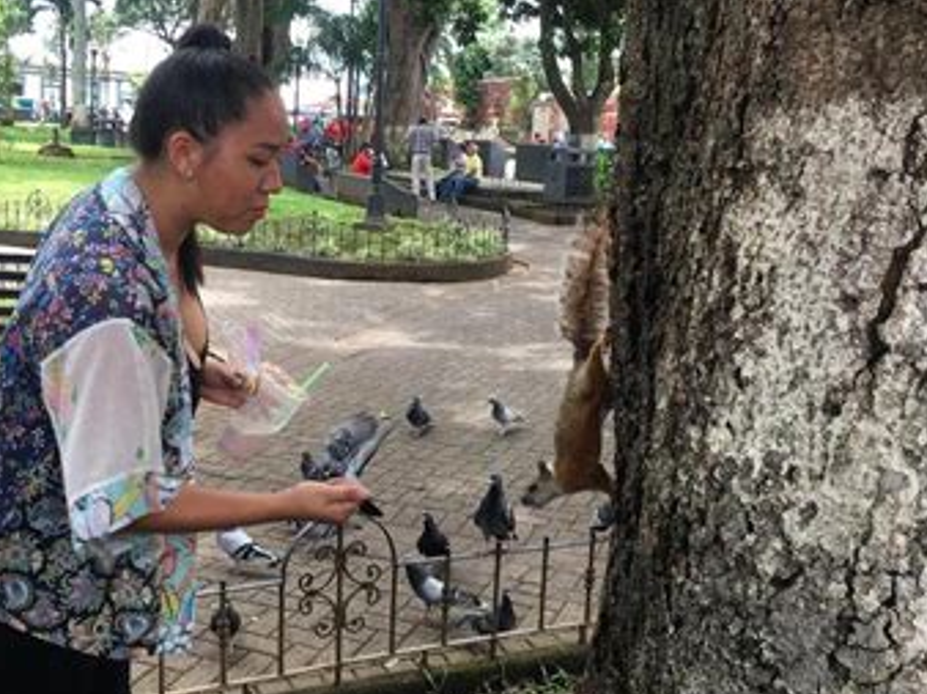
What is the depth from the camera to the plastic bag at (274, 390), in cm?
258.0
